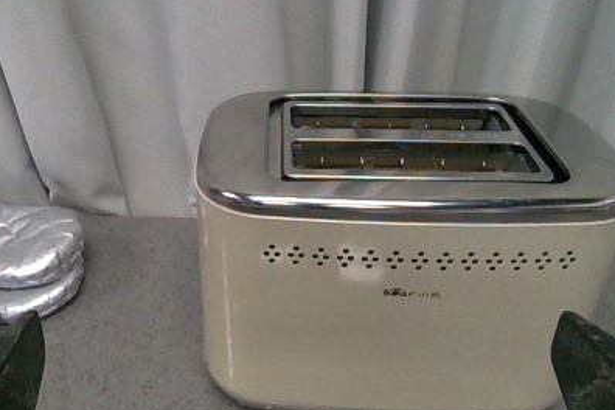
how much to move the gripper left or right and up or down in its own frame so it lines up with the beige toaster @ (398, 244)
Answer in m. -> Shift 0.078 metres right and 0.120 metres down.
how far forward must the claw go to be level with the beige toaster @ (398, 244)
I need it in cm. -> Roughly 19.4 centimetres.
